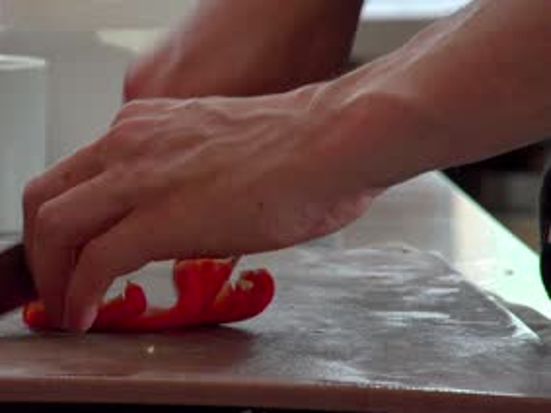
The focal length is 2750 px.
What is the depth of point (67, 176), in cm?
129.5
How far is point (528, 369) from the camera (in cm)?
122.0
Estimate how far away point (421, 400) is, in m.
1.171
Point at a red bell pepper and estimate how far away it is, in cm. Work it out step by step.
Position in the image: (189, 304)
Edge pixels: (26, 324), (273, 285)
Span in pixels = sqrt((273 - 26)**2 + (324 - 285)**2) = 250 px
True span ~ 11.8 cm
Distance = focal length * true span / span in pixels = 2750 * 11.8 / 250 = 129.8 cm
